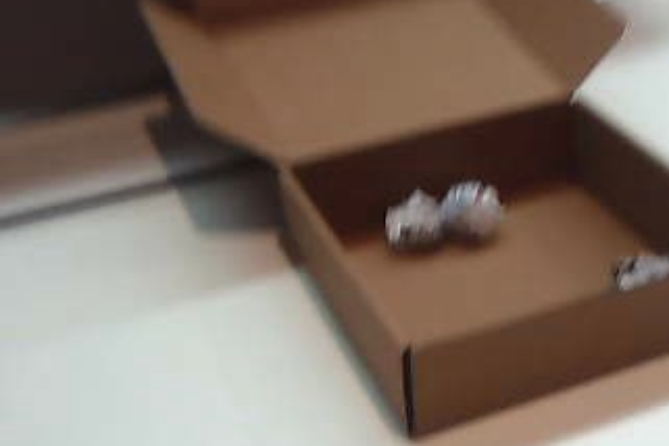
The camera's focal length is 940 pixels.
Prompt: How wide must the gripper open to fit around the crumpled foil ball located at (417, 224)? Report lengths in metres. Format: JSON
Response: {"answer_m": 0.036}

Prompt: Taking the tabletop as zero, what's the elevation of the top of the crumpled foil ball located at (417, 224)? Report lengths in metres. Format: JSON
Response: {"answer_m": 0.027}

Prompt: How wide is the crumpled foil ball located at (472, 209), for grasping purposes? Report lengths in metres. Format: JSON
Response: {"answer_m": 0.039}

